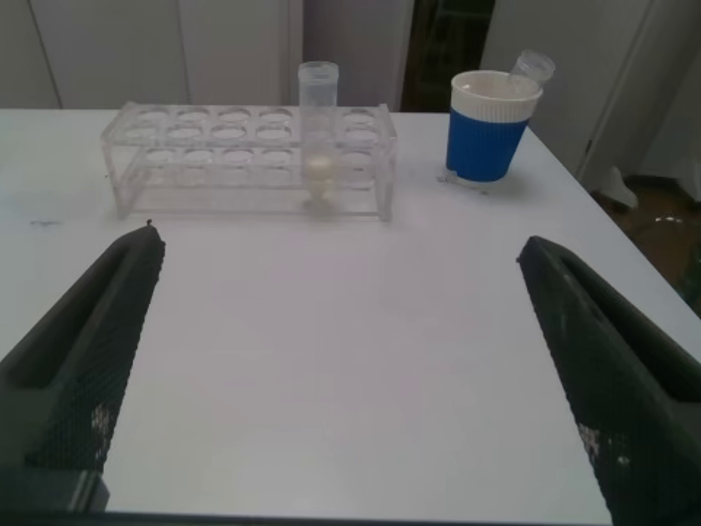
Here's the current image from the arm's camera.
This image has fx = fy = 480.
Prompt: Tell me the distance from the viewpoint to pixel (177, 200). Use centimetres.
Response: 41.6

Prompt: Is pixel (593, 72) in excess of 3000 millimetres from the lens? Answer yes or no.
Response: no

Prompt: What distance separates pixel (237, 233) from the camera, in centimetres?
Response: 39.0

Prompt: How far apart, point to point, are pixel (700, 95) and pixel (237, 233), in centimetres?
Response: 197.4

